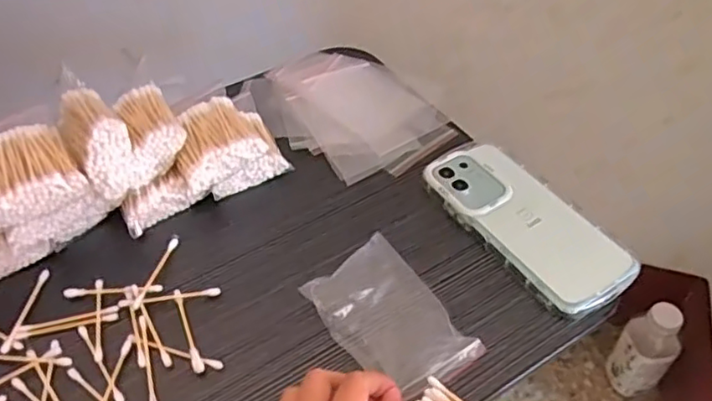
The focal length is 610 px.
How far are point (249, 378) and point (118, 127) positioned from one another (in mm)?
194

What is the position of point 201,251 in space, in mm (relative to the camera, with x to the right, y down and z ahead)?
(-118, 39, 462)

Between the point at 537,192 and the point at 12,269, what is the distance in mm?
405

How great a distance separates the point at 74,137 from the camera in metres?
0.442

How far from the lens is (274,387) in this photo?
0.394 meters

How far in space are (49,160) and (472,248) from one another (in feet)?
1.017

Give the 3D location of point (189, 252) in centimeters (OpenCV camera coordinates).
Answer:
(-12.6, 4.0, 46.1)

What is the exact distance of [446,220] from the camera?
1.561ft

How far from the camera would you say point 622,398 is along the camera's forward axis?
873 millimetres

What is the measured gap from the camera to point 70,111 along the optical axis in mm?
445

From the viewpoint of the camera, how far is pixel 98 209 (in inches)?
18.61

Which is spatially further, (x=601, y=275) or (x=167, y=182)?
(x=167, y=182)

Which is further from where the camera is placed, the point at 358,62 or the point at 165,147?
the point at 358,62

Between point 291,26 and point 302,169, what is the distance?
35.3 centimetres

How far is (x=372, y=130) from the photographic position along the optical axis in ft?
1.733

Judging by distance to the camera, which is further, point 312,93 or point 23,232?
point 312,93

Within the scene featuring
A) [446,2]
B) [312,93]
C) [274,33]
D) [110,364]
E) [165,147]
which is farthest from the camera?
[274,33]

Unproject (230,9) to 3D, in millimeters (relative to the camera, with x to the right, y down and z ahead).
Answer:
(-165, -251, 799)

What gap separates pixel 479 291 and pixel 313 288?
11.8 cm

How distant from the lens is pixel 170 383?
1.286ft

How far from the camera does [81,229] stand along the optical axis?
0.473 meters

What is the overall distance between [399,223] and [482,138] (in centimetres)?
29.3

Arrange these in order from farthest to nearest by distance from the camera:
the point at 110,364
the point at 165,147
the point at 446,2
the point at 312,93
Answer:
the point at 446,2 → the point at 312,93 → the point at 165,147 → the point at 110,364
